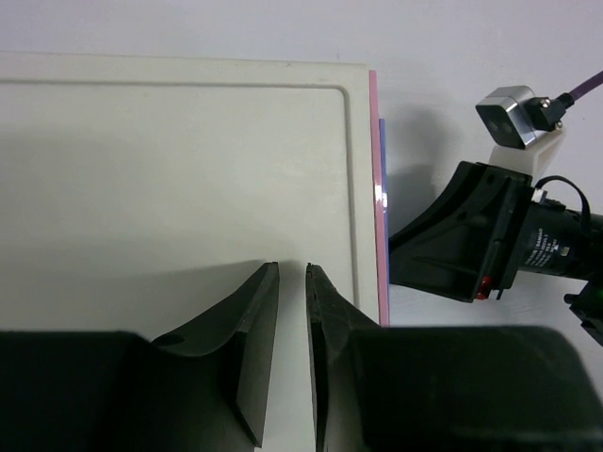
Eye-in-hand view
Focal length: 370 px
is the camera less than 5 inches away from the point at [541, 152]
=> no
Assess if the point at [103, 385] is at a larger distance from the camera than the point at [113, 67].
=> no
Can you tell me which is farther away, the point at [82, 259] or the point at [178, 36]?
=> The point at [178, 36], by depth.
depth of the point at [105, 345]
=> I'd estimate 1.3 inches.
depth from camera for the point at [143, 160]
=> The point at [143, 160] sits about 5.2 inches away.
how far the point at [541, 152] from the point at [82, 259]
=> Around 11.1 inches.
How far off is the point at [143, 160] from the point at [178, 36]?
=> Around 7.5 inches, point to point.
